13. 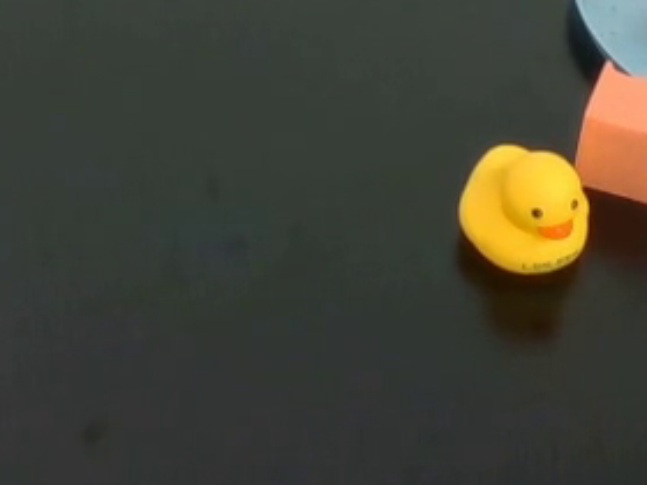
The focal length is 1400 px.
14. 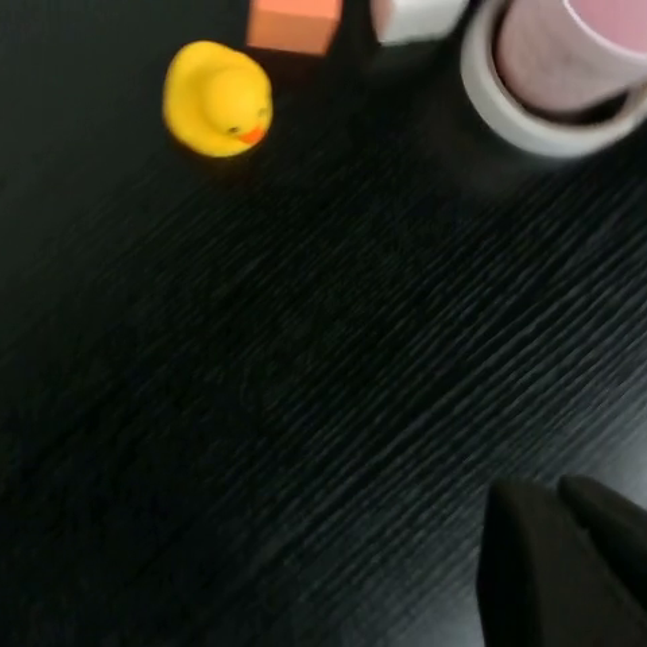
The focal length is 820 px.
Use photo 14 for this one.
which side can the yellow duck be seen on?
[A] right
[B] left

B

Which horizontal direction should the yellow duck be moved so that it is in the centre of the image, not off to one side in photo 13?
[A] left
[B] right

A

